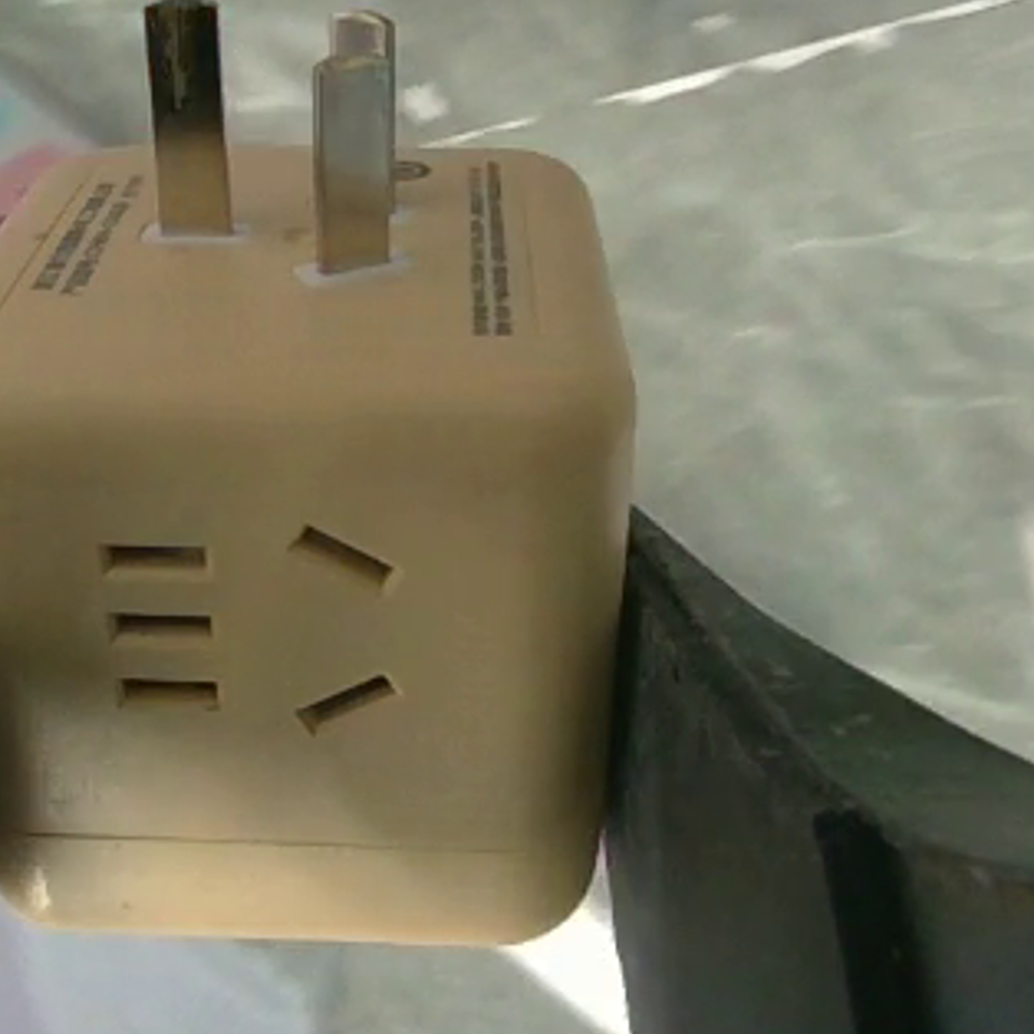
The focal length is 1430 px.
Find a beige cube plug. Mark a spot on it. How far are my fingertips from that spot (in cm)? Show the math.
Where the fingertips would meet: pixel (303, 518), depth ≈ 14.9 cm
Beige cube plug: pixel (255, 439), depth ≈ 10.4 cm
Forward = object depth - fingertip depth = 10.4 - 14.9 = -4.5 cm
Right of the fingertips ≈ -0.2 cm
Down from the fingertips ≈ -1.1 cm
Distance = √(forward² + right² + down²) = √((-4.5)² + (-0.2)² + (-1.1)²) = 4.6 cm
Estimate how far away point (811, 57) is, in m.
0.22
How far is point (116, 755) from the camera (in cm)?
11.7
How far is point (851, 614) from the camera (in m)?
0.28
